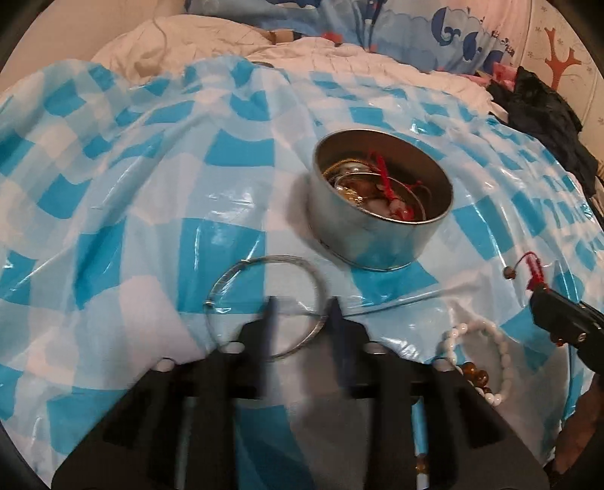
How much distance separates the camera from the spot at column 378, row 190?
16.4 centimeters
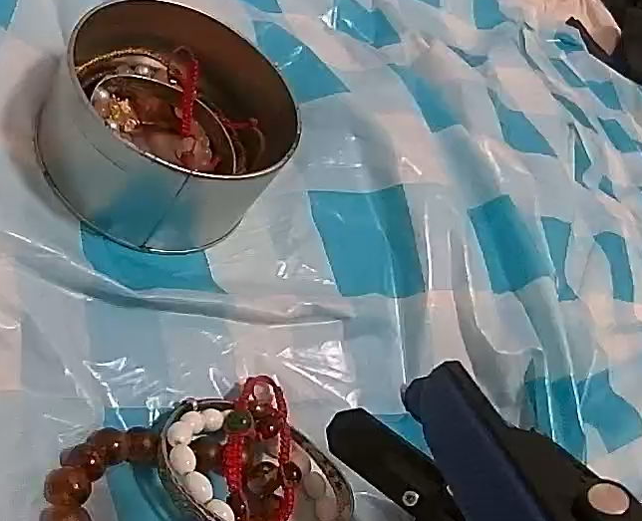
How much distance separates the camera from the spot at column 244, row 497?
18.3 centimeters
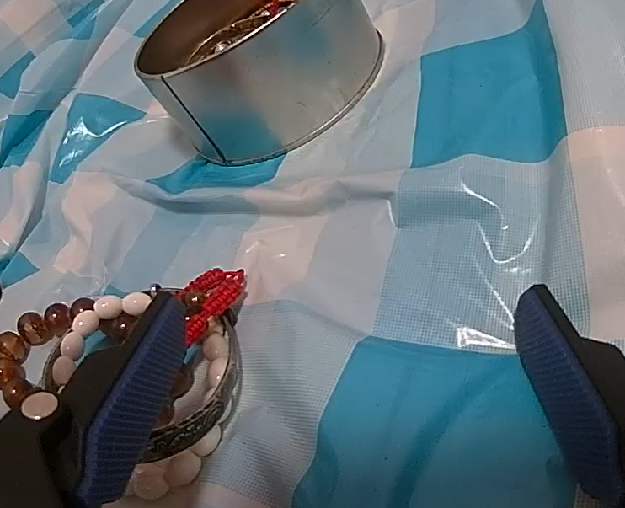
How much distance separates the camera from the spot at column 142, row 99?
26.4 centimeters
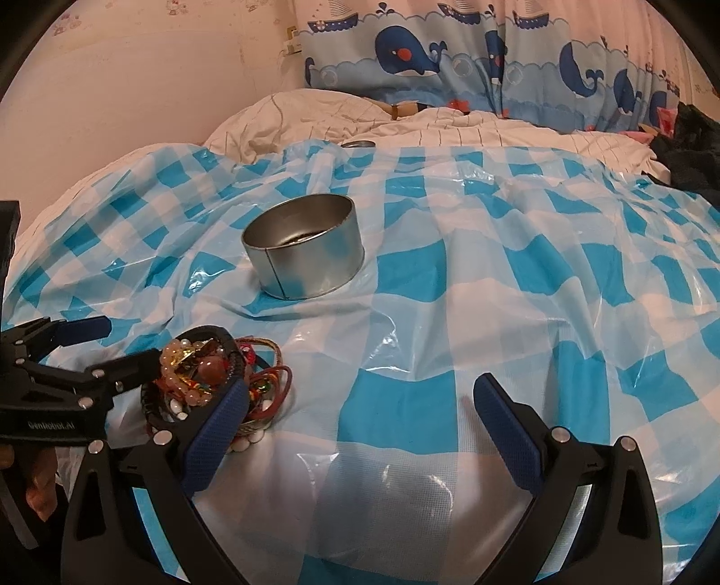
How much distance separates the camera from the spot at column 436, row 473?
9.5 centimeters
